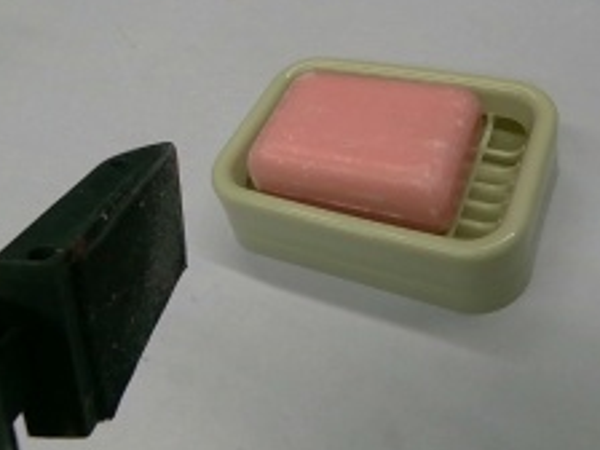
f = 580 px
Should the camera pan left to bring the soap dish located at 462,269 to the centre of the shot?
no
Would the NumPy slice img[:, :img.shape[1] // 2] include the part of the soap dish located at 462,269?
no
